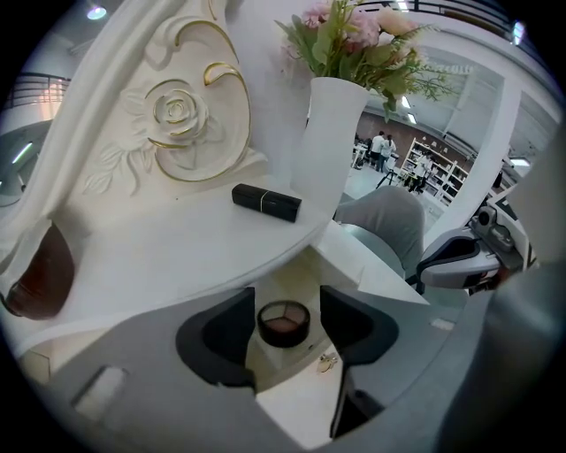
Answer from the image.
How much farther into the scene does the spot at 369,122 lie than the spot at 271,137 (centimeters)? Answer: ~352.1 centimetres.
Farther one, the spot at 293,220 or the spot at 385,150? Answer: The spot at 385,150.
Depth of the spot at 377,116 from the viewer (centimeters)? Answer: ~342.0 centimetres.
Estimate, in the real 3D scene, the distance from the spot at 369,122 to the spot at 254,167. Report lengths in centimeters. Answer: ~590.6 centimetres.
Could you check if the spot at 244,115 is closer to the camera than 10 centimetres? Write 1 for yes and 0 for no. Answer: 0
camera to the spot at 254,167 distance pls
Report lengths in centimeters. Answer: ~18.6 centimetres.
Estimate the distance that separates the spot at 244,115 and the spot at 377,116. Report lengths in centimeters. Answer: ~590.6 centimetres.
